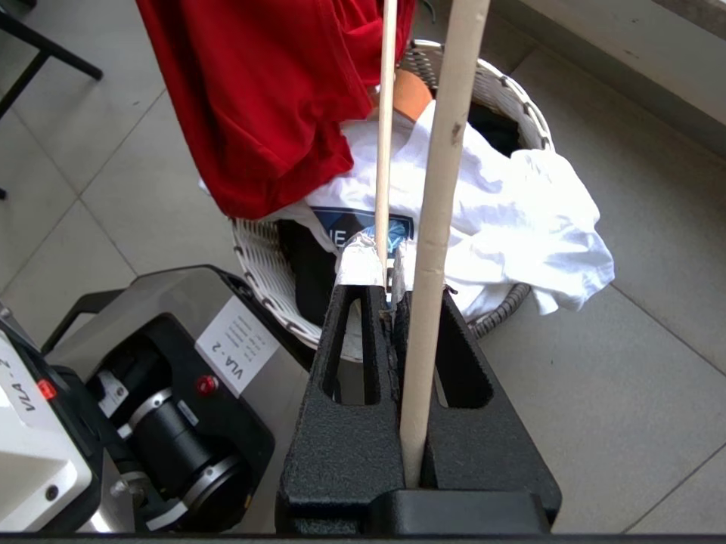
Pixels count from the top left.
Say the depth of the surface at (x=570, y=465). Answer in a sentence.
It's 716 millimetres away.
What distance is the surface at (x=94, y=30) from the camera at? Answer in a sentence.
That's 1207 millimetres.
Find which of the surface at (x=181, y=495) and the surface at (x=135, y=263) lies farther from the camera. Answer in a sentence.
It would be the surface at (x=135, y=263).
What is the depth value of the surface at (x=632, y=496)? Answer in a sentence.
I'd say 685 millimetres.
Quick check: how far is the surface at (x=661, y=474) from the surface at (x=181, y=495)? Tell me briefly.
659 millimetres or so.
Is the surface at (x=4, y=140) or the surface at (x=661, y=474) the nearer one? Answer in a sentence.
The surface at (x=661, y=474) is closer.
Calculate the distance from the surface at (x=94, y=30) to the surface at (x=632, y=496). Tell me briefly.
Estimated: 1484 millimetres.
